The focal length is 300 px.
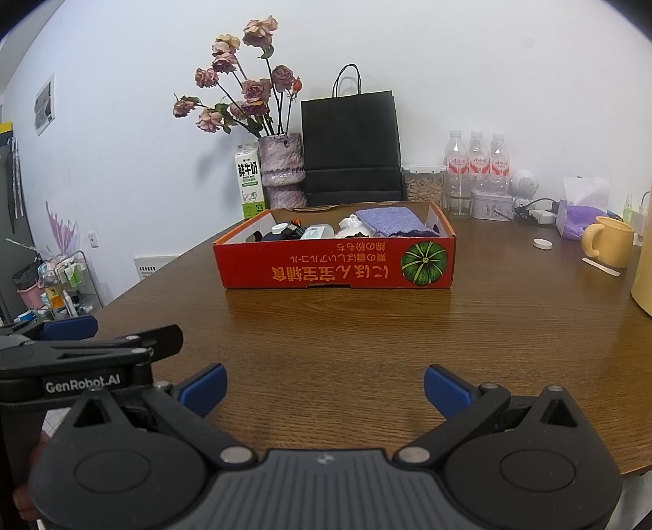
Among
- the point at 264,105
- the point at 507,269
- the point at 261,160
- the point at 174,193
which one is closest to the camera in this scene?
the point at 507,269

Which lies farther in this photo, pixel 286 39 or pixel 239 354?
pixel 286 39

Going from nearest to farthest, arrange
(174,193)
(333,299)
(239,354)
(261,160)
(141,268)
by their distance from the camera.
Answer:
(239,354) < (333,299) < (261,160) < (174,193) < (141,268)

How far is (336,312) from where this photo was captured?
0.36 m

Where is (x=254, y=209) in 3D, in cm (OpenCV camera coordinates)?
(-22.5, -26.1, 89.3)

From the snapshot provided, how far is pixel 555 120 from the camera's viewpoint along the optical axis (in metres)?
0.58

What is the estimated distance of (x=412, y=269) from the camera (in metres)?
0.37

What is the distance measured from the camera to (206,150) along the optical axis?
947 mm

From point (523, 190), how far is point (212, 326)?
814mm

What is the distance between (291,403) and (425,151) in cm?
78.7

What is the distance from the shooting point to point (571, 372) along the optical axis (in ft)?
0.69

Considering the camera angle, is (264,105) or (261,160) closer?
(264,105)

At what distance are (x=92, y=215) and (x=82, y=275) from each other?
0.43 meters

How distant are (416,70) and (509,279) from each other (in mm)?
663

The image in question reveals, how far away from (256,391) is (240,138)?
3.005ft

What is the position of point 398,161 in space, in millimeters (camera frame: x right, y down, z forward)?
(179, -333, 696)

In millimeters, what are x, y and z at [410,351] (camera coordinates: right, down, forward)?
(80, 54, 280)

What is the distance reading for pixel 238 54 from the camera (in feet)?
2.43

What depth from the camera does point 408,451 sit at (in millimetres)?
56

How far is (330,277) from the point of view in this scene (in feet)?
1.31

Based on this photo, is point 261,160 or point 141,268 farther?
point 141,268

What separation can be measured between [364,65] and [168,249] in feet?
3.49

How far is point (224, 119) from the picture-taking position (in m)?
0.71
